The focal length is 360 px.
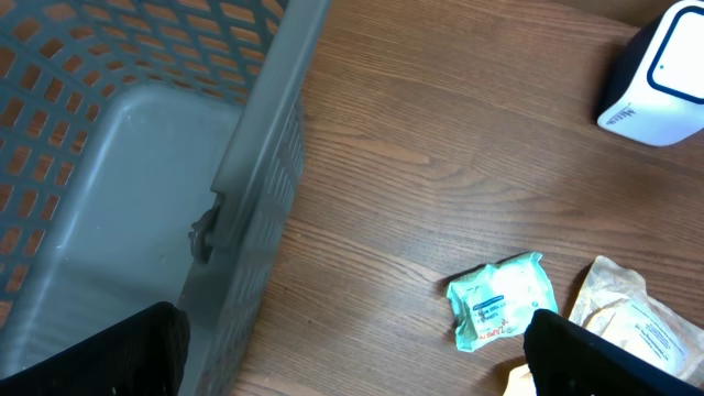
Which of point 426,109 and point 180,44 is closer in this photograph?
point 180,44

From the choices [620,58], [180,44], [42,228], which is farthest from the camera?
[620,58]

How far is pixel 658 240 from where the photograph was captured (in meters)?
0.399

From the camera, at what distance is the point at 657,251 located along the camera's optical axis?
0.397 meters

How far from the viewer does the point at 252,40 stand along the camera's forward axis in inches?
11.08

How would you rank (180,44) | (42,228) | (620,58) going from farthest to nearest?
(620,58)
(42,228)
(180,44)

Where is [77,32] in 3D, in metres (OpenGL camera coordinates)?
(-0.245, 0.148, -0.314)

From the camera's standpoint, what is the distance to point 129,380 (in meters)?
0.077

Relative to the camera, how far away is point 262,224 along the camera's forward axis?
0.878 feet

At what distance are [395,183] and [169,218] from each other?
0.250 metres

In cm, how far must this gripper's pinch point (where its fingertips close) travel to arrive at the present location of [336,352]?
31.5

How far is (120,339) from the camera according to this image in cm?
7.2

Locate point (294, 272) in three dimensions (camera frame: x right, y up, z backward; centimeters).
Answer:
(-6.5, -8.1, -39.5)

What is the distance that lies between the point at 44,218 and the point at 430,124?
1.382ft

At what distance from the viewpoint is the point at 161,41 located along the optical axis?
0.310 meters

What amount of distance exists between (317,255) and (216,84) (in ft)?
0.685

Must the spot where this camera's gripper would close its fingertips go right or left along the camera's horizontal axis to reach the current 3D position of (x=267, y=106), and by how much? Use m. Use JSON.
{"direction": "left", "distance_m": 0.038}

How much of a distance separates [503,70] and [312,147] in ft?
0.825

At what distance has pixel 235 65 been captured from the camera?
313mm

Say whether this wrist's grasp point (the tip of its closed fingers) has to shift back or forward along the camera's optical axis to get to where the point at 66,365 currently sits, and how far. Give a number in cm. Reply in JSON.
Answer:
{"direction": "back", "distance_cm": 3.4}

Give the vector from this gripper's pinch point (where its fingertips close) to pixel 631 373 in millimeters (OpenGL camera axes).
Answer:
(49, 3, 34)

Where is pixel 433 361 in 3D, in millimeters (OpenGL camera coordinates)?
(86, -173, -379)

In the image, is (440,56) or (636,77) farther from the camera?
(440,56)

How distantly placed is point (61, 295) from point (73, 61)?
0.235 m

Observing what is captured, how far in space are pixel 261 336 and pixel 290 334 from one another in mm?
32

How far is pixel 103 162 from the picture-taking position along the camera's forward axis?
0.390 m

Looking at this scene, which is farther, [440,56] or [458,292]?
[440,56]
